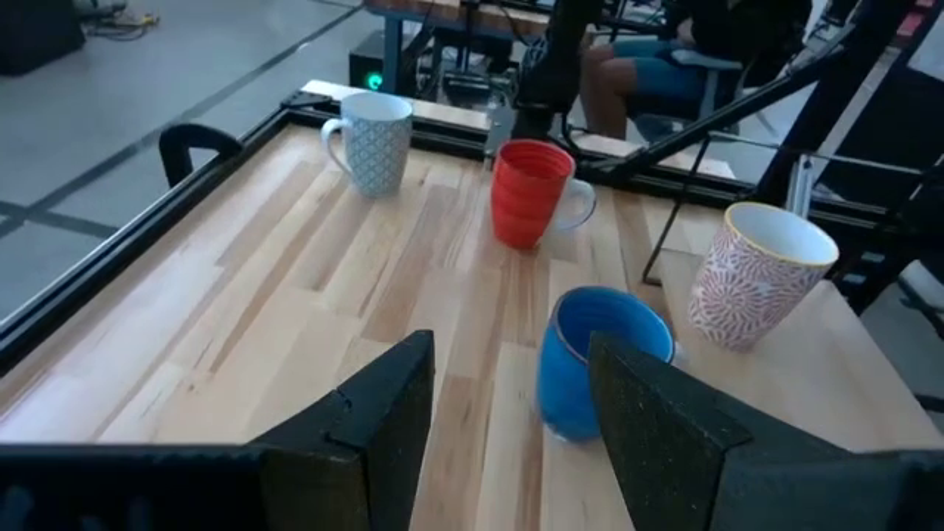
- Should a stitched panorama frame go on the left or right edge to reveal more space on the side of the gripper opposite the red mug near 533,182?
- left
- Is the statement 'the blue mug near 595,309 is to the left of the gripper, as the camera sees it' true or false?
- false
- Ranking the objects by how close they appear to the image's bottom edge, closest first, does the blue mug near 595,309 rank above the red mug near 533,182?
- yes
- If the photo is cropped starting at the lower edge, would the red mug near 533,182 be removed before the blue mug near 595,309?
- no
